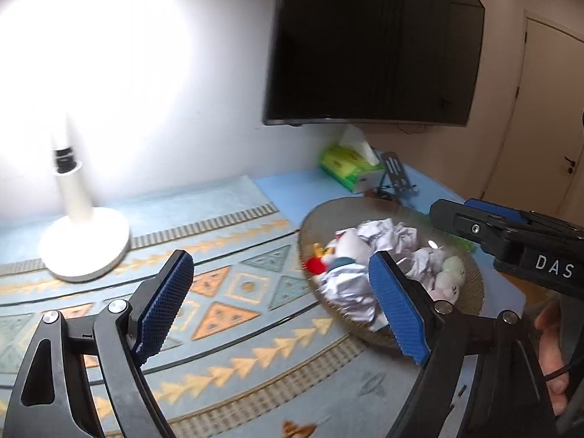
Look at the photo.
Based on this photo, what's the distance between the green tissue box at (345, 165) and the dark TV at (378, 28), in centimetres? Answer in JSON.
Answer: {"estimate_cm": 30.5}
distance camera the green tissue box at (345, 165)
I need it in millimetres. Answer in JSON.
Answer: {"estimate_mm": 565}
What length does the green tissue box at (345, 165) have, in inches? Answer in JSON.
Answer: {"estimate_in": 6.0}
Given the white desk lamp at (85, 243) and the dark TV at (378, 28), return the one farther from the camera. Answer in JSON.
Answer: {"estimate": "dark TV"}
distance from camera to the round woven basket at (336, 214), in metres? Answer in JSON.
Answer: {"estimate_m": 0.379}
